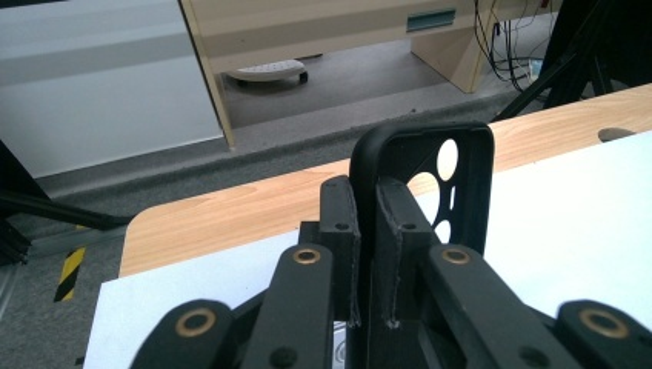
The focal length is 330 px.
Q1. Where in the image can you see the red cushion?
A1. not in frame

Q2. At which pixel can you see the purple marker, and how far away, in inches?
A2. purple marker not found

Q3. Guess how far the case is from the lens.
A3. 5.6 inches

